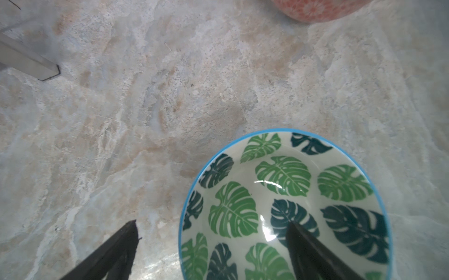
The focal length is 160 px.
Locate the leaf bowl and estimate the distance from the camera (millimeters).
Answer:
[286,184], 136 millimeters

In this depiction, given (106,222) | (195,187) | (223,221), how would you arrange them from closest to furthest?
(195,187), (223,221), (106,222)

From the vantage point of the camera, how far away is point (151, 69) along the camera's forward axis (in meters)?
0.159

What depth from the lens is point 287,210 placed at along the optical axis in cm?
13.6

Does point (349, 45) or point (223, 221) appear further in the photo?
point (349, 45)

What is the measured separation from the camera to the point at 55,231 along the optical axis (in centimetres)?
14.8

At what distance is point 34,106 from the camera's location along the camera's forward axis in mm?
159

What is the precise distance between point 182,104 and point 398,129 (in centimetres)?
20.7

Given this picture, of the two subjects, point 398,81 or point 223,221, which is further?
point 398,81

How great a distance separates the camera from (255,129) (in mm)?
152

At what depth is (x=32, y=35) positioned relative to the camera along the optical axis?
166mm

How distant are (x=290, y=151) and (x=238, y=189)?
5.2cm

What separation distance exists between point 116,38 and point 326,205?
240mm

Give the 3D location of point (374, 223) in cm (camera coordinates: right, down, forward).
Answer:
(9.8, 4.7, 9.4)

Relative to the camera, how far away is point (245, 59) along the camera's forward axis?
0.158 meters

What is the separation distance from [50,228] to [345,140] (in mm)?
290

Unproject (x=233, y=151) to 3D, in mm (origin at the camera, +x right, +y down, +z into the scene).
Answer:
(13, 7, 99)

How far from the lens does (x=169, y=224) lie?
0.146 m
